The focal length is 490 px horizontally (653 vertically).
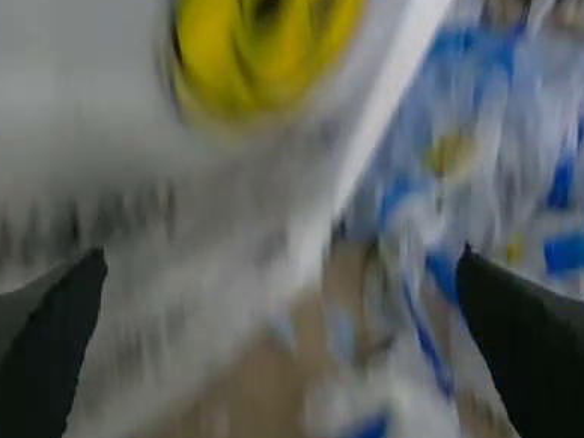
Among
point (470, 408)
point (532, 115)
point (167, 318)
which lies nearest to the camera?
point (167, 318)

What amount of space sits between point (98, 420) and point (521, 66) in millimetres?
801

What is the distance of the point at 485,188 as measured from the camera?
0.82 metres

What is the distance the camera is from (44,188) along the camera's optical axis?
0.13 m

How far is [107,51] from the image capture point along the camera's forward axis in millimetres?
131

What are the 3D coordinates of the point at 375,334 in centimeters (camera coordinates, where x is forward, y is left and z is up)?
(72.0, -12.0, -12.7)

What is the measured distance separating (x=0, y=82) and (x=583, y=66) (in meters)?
0.99

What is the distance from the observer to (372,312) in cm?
74.7

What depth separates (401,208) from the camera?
804 millimetres

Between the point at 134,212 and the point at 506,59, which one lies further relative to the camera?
the point at 506,59

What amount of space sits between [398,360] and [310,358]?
0.12m

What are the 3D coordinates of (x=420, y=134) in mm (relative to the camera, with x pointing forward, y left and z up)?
(874, -217, 106)

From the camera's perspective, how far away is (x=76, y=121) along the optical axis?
13.3cm

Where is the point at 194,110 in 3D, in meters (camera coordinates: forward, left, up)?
(0.166, 0.033, 0.027)

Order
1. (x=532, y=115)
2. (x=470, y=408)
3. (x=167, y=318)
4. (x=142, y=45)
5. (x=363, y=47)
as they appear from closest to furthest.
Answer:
1. (x=142, y=45)
2. (x=167, y=318)
3. (x=363, y=47)
4. (x=470, y=408)
5. (x=532, y=115)

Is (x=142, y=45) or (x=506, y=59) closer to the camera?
(x=142, y=45)

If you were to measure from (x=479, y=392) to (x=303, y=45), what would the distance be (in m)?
0.65

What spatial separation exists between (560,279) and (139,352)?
0.74 m

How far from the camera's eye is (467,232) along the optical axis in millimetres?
817

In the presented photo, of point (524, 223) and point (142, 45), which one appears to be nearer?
point (142, 45)

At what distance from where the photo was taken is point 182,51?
0.497 ft

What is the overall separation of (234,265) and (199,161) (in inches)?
3.12

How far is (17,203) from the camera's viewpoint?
129 millimetres
